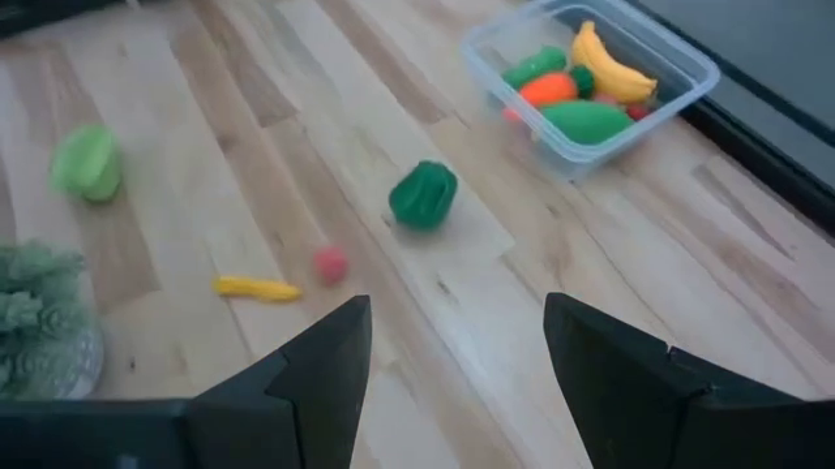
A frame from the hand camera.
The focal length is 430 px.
**Would a robot be mistaken if it reported that the green pepper seen at (422, 196) appears right of the orange carrot in the camera image?**
Yes

**Seen from the camera, would moving leftward make the gripper's sideways miss of the orange carrot worse?**
Yes

**Is the banana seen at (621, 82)'s pixel x-coordinate greater than half the image width?**
Yes

**Would it be wrong to say the banana is in the left half of the picture?**
Yes

**After rotating the image 180 degrees, would the green pepper seen at (422, 196) be shown higher than the orange carrot?**
Yes

